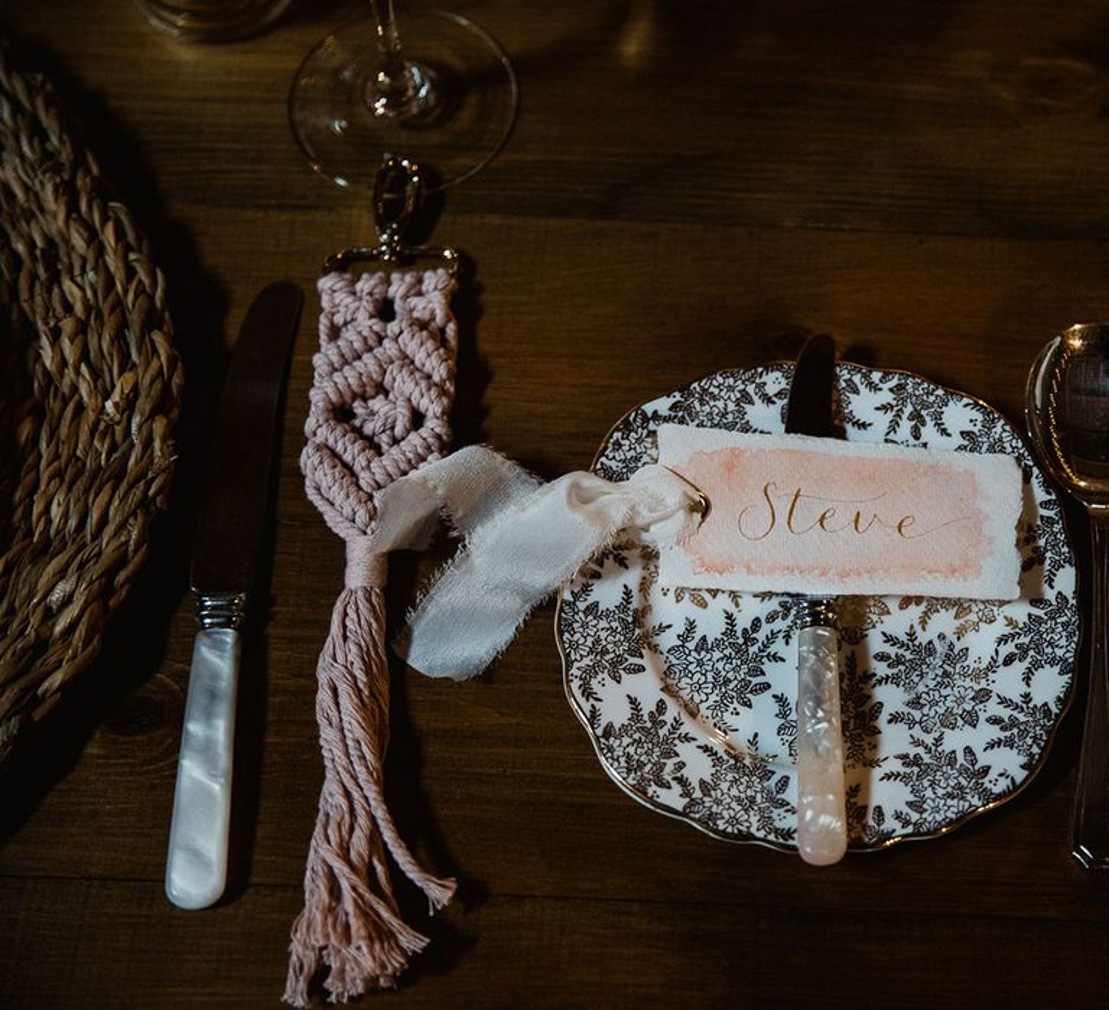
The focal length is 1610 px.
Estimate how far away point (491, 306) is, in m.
0.56
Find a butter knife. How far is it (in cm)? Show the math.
Position in the image: (227, 589)
Edges: (184, 905), (270, 286)
Size in pixels = √((270 - 184)² + (905 - 286)²) = 625 px
Actual size ≈ 19.7 cm
Depth = focal length · actual size / size in pixels = 1610 · 19.7 / 625 = 50.7 cm
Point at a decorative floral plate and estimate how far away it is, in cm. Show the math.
Position in the image: (894, 654)
Edges: (565, 662), (1076, 632)
Size in pixels = √((1076 - 565)² + (662 - 632)²) = 512 px
Actual size ≈ 15.6 cm
Depth = focal length · actual size / size in pixels = 1610 · 15.6 / 512 = 49.1 cm
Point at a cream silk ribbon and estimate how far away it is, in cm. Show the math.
Position in the image: (511, 544)
Edges: (399, 639), (682, 478)
Size in pixels = √((682 - 399)² + (639 - 478)²) = 326 px
Actual size ≈ 10.2 cm
Depth = focal length · actual size / size in pixels = 1610 · 10.2 / 326 = 50.4 cm
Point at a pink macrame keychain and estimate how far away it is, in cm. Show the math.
Position in the image: (342, 482)
Edges: (342, 996), (389, 159)
Size in pixels = √((389 - 342)² + (996 - 159)²) = 838 px
Actual size ≈ 26.5 cm
Depth = focal length · actual size / size in pixels = 1610 · 26.5 / 838 = 50.9 cm
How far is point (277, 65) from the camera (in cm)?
59.9
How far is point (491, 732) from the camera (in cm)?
50.0
